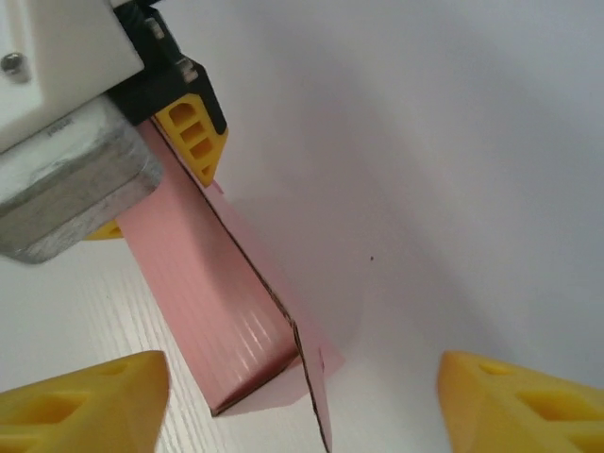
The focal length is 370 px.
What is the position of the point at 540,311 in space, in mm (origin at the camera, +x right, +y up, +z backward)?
(152, -55, -235)

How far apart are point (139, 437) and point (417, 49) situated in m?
0.352

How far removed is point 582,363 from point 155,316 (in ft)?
0.907

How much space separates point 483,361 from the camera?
0.274 ft

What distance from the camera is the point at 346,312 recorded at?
24.7 centimetres

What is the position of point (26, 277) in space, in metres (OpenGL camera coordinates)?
(-0.213, -0.040, -0.280)

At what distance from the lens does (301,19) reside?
1.177 ft

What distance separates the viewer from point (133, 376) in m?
0.076

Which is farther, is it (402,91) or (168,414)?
(402,91)

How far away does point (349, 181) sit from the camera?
0.285 meters

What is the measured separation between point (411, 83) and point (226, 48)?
17.8 cm

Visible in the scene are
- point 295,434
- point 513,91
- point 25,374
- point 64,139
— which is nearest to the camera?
point 64,139

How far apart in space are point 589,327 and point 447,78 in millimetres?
215

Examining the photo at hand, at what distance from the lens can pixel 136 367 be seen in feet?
0.260

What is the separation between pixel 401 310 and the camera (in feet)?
0.801

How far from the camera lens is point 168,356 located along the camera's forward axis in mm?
246

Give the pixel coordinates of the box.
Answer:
(212,284)
